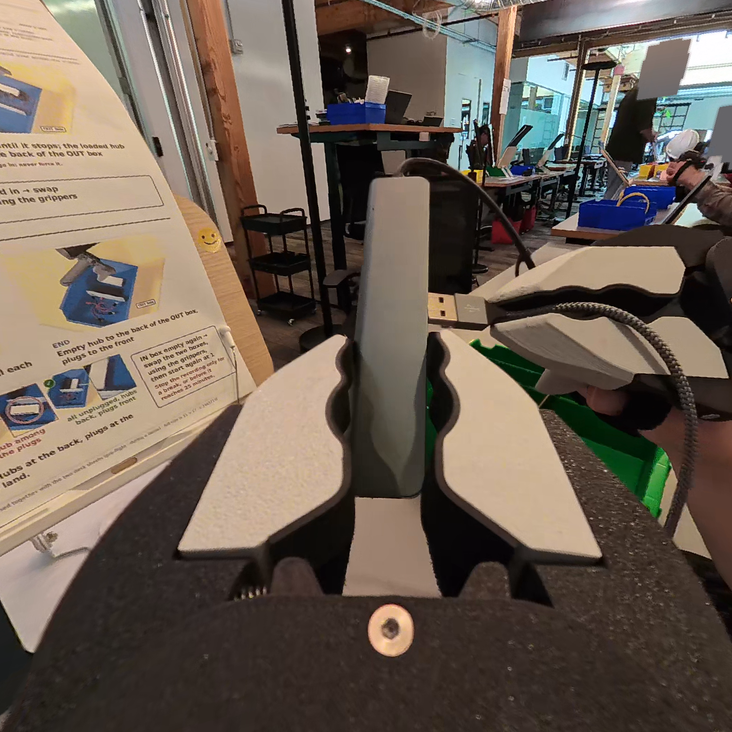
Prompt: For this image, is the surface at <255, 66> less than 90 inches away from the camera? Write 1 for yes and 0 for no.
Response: 0

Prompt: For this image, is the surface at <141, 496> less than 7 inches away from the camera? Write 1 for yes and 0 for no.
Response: 1

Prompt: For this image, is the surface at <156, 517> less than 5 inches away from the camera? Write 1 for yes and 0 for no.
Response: 1

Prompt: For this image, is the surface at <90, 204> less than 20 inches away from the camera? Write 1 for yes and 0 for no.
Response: 1

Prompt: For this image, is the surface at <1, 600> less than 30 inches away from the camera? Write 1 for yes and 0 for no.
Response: 1

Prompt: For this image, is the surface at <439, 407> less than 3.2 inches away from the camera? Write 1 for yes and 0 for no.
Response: 0

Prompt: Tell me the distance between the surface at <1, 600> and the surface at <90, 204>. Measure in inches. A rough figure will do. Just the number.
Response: 15

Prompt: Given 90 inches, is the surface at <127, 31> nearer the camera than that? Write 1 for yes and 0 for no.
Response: 0

